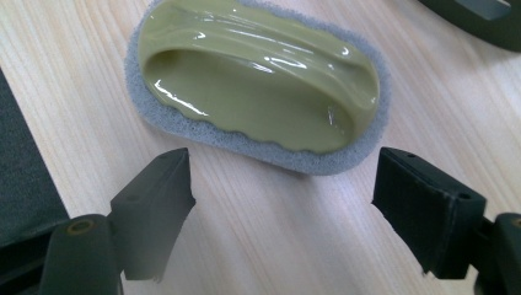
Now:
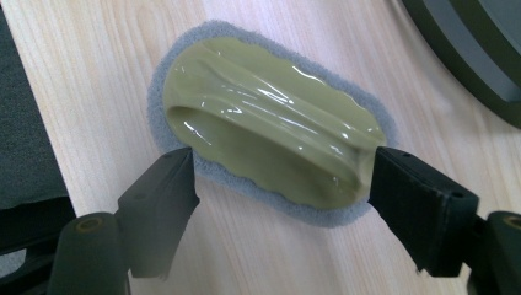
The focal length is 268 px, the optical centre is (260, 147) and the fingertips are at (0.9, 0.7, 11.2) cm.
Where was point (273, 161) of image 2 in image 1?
[261, 105]
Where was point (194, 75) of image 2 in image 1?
[163, 16]
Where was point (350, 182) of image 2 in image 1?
[346, 105]
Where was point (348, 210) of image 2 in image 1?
[351, 151]
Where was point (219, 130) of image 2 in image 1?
[201, 80]
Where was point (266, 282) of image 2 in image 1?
[279, 253]
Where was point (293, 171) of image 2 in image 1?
[284, 113]
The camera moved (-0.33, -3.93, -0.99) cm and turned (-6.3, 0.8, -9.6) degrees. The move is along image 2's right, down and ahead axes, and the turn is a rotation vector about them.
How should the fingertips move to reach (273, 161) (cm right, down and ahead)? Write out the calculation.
In image 1: (261, 105)
Lens distortion: small
With the camera's turn undone = (261, 105) rotated by (6.3, -0.8, 9.6) degrees = (267, 75)
Disparity in y = 75 − 161 = -86 px
Pixels from centre = 75 − 147 = -72 px
Depth = (focal length × move down − pixels from centre × move ahead) / disparity = (268 × (-3.93) − (-72) × (-0.99)) / (-86) = (-1053.24 − 71.28) / (-86) = -1124.52 / (-86) = 13.1 cm
Right of the camera = (x − centre x) × depth / focal length = (273 − 260) × 13.1 / 268 = 0.6 cm
Down from the camera = (y − centre y) × depth / focal length = (161 − 147) × 13.1 / 268 = 0.7 cm
From the fingertips = (right, down, depth) − fingertips = (0.6, 0.7, 13.1) − (0.9, 0.7, 11.2) = (-0.3, 0.0, 1.9) cm
Between the fingers? no
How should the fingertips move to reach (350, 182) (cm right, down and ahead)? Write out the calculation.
In image 1: (346, 105)
Lens distortion: small
With the camera's turn undone = (346, 105) rotated by (6.3, -0.8, 9.6) degrees = (352, 90)
Disparity in y = 90 − 182 = -92 px
Pixels from centre = 90 − 147 = -57 px
Depth = (focal length × move down − pixels from centre × move ahead) / disparity = (268 × (-3.93) − (-57) × (-0.99)) / (-92) = (-1053.24 − 56.43) / (-92) = -1109.67 / (-92) = 12.1 cm
Right of the camera = (x − centre x) × depth / focal length = (350 − 260) × 12.1 / 268 = 4.1 cm
Down from the camera = (y − centre y) × depth / focal length = (182 − 147) × 12.1 / 268 = 1.6 cm
From the fingertips = (right, down, depth) − fingertips = (4.1, 1.6, 12.1) − (0.9, 0.7, 11.2) = (3.2, 0.9, 0.9) cm
Between the fingers? maybe
